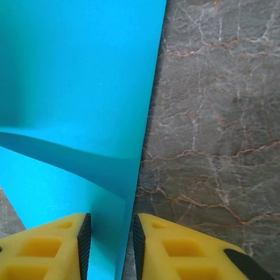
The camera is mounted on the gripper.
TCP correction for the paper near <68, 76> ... 2 cm left, then 5 cm up
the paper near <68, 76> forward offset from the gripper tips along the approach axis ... 5 cm
